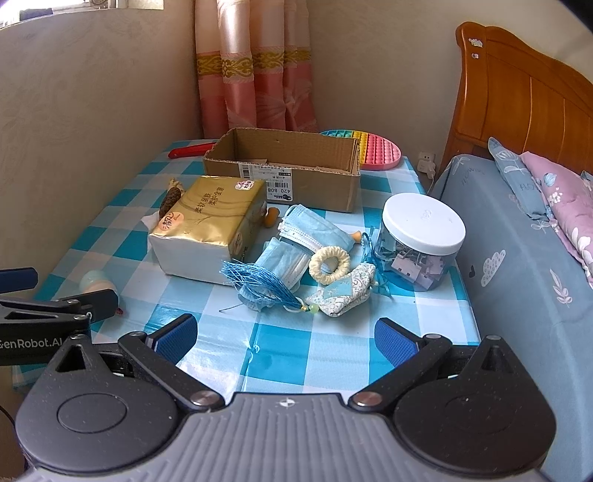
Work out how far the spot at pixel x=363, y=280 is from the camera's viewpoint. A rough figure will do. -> 27 centimetres
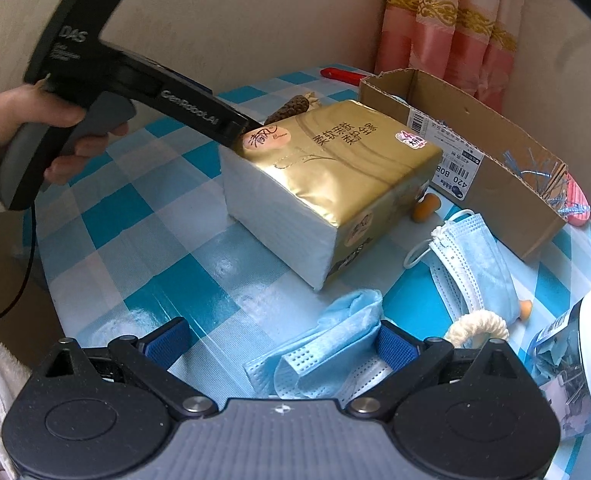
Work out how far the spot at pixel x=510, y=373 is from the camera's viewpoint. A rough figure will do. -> 6 centimetres
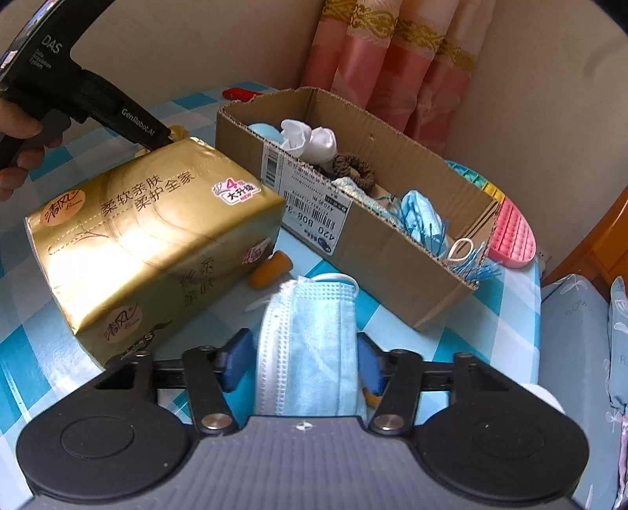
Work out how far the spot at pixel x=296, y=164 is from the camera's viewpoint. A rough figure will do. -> 18 centimetres
